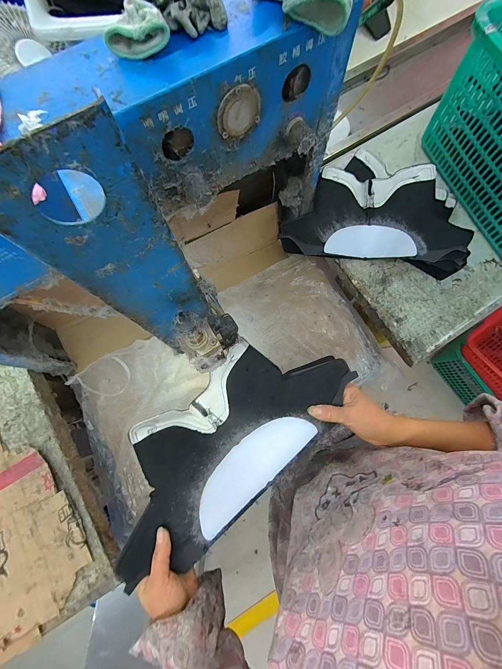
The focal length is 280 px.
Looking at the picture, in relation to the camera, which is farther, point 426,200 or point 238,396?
point 426,200

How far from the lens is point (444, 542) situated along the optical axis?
184 mm

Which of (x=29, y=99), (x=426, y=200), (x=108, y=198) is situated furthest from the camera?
(x=426, y=200)

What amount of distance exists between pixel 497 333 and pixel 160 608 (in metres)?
1.472

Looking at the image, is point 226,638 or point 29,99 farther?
point 226,638

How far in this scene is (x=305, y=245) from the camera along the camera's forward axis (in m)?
0.611

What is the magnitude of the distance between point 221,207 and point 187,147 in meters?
0.203

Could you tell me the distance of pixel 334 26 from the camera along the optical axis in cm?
27.8

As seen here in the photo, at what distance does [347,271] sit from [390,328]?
15.5cm

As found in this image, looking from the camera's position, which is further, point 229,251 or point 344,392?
point 229,251

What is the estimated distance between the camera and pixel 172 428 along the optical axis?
423 millimetres

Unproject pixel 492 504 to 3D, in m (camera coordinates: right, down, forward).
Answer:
(0.161, 0.114, 0.185)

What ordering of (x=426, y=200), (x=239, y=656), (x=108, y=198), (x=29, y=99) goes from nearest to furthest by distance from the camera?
(x=108, y=198), (x=29, y=99), (x=239, y=656), (x=426, y=200)

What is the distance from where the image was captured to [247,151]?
38.4 cm

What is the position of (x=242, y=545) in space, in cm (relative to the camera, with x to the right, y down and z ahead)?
(-3.3, 84.5, 110.8)

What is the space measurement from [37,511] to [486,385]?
1345mm

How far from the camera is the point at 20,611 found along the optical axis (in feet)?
1.517

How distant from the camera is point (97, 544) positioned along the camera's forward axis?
1.608 ft

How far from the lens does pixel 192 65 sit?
279mm

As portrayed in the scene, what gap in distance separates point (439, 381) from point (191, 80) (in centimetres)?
140.9

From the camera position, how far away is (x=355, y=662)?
6.82 inches

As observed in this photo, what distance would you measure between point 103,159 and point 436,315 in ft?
2.211

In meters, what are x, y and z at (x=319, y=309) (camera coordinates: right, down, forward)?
(0.167, -0.061, 0.671)
